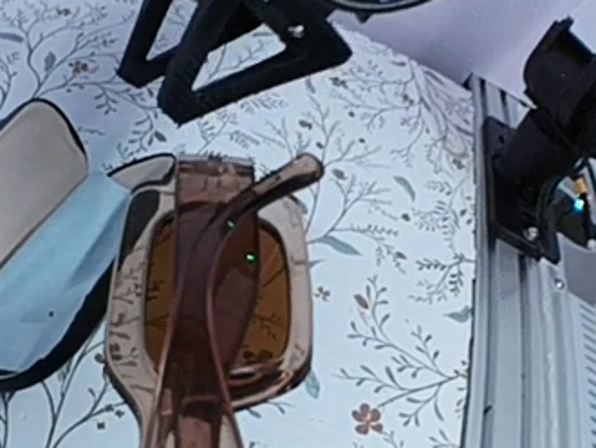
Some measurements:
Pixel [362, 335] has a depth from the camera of 342 mm.
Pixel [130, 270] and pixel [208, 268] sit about 17 mm from each other.
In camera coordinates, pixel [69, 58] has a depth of 427 mm.
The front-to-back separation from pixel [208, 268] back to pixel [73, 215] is 172 mm.
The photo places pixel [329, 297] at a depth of 353 mm.
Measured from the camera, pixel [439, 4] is 683 mm away.
